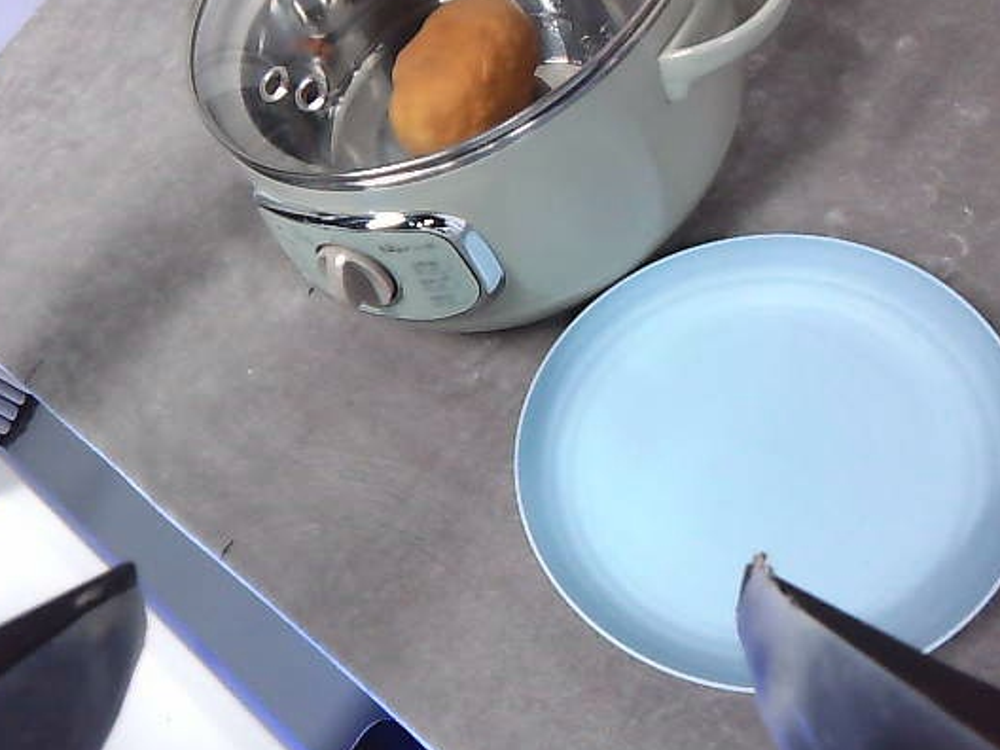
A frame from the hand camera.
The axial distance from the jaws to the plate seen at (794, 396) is 236 millimeters.
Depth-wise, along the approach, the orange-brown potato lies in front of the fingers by 303 millimeters.
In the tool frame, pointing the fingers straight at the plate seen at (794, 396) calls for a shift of 153 millimeters to the right and 53 millimeters down.
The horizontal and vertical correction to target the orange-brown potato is 10 millimeters to the right and 79 millimeters up.
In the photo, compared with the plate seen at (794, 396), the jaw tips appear lower.
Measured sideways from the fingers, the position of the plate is 153 millimeters to the right.
